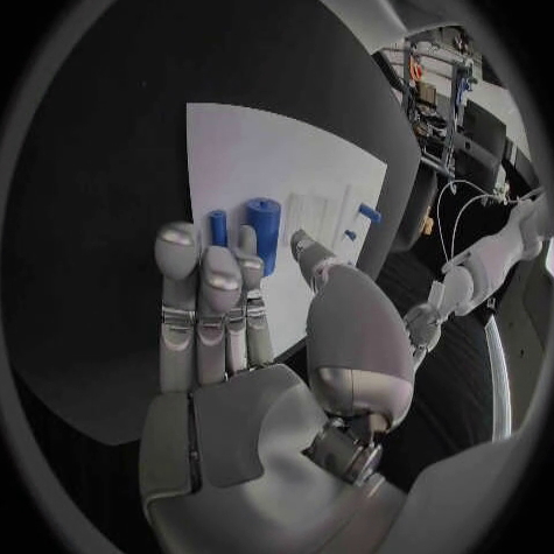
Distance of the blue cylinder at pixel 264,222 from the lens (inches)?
5.1
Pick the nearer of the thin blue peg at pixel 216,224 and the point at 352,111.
thin blue peg at pixel 216,224
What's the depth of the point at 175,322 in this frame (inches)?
2.8
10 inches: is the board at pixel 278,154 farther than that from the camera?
no
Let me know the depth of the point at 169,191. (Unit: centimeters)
10.3
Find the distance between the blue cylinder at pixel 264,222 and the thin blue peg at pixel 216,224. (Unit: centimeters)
4.0
